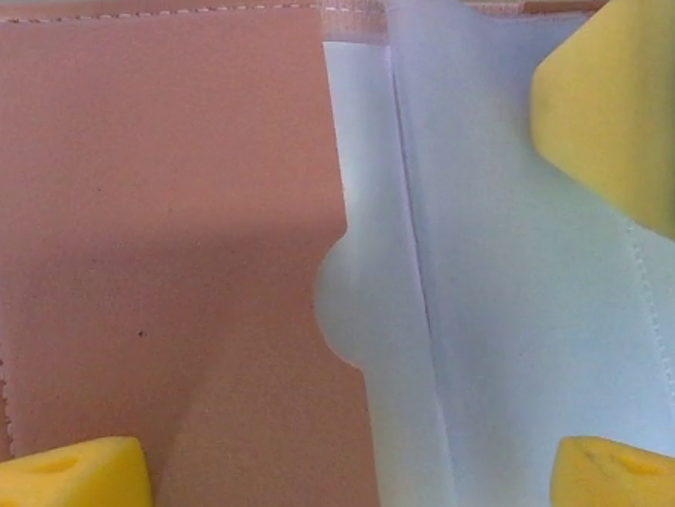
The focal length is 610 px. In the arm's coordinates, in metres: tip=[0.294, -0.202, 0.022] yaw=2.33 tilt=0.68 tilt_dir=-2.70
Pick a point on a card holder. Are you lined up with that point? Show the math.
Card holder: pixel (139, 239)
Spot straight below the gripper: (332, 417)
Error right in the picture ~ -0.033 m
Error up in the picture ~ 0.029 m
Picture right, in the arm's axes = (cos(yaw), sin(yaw)) = (cos(2.33), sin(2.33)) = (-0.688, 0.725)
Picture up, in the arm's axes = (-sin(yaw), cos(yaw)) = (-0.725, -0.688)
Move = error right * picture right + error up * picture up = -0.033 * (-0.688, 0.725) + 0.029 * (-0.725, -0.688) = (0.002, -0.044) m
Target = tip + move = (0.294, -0.202) + (0.002, -0.044) = (0.296, -0.246) m
Distance to move = sqrt(0.002**2 + (-0.044)**2) = 0.044 m
Lined up (within 0.02 m)? 0.044 >= 0.02, so no
